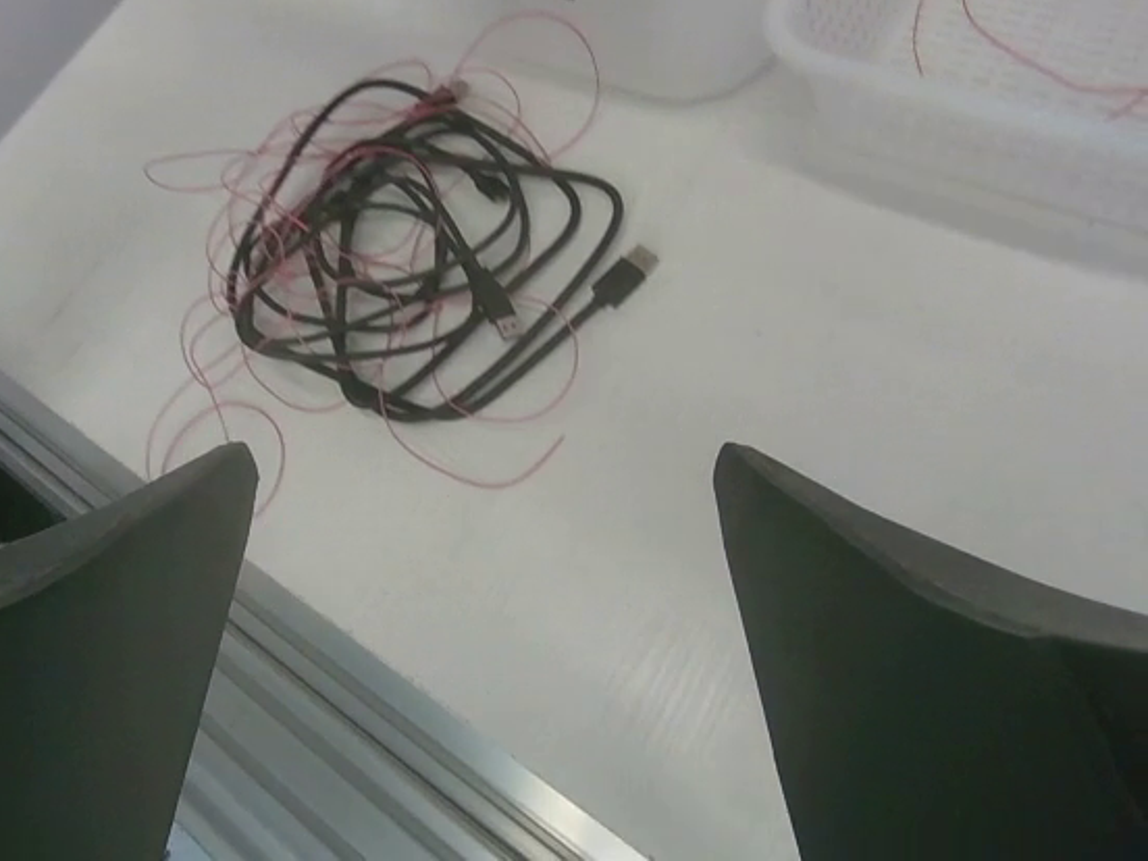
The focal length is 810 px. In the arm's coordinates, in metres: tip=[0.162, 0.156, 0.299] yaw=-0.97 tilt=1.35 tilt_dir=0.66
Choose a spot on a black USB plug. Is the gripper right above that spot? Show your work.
Black USB plug: at (629, 273)
Spot straight below the gripper: (645, 660)
Gap right in the image: about 0.011 m
Gap up in the image: about 0.218 m
Image right, in the arm's axes = (cos(yaw), sin(yaw)) = (cos(-0.97), sin(-0.97)) = (0.565, -0.825)
Image up, in the arm's axes = (-sin(yaw), cos(yaw)) = (0.825, 0.565)
Move = gap right * image right + gap up * image up = 0.011 * (0.565, -0.825) + 0.218 * (0.825, 0.565) = (0.186, 0.114) m
Target = tip + move = (0.162, 0.156) + (0.186, 0.114) = (0.348, 0.270) m
Length of the move = sqrt(0.186^2 + 0.114^2) = 0.218 m
Lined up (within 0.02 m)? 0.218 >= 0.02, so no
